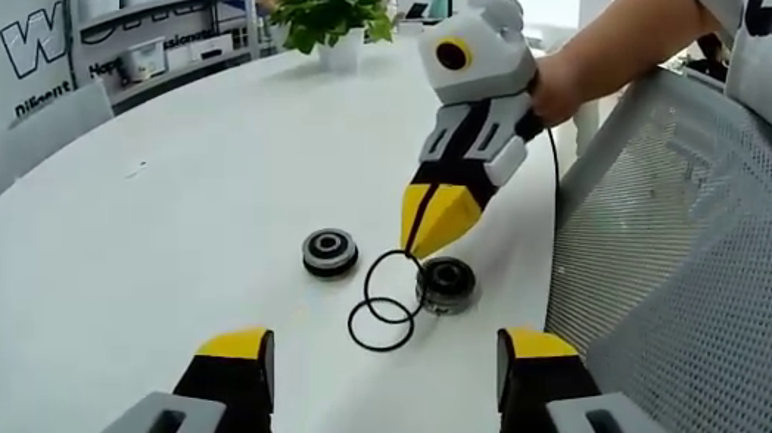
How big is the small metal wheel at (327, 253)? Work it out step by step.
Actual size ~ 4.2 cm
Endpoints: (302, 253), (357, 253)
Apparent size = 357 - 302 = 55 px
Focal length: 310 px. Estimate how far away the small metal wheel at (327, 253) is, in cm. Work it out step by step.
Depth = focal length * actual size / apparent size = 310 * 4.2 / 55 = 23.7 cm
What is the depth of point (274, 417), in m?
0.14
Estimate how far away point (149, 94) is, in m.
1.77
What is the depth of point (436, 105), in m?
0.58
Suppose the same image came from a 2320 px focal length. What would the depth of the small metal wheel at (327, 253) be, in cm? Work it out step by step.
Depth = focal length * actual size / apparent size = 2320 * 4.2 / 55 = 177.2 cm
